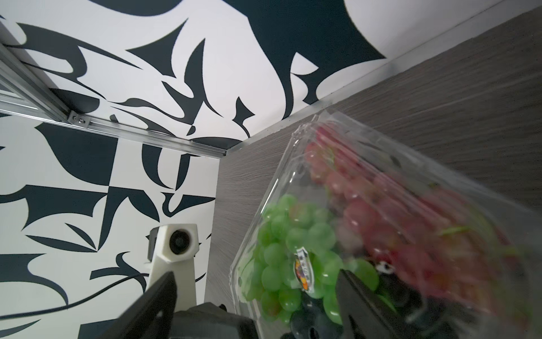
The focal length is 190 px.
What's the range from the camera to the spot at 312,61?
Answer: Estimated at 222 millimetres.
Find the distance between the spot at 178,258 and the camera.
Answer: It's roughly 166 millimetres from the lens.
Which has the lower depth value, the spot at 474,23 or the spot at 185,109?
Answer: I'd say the spot at 474,23.
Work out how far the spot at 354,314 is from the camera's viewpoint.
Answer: 85 millimetres, roughly.
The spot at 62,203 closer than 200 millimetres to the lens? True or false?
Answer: false
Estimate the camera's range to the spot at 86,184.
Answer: Approximately 498 millimetres.
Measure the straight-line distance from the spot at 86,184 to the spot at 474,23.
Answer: The distance is about 728 millimetres.
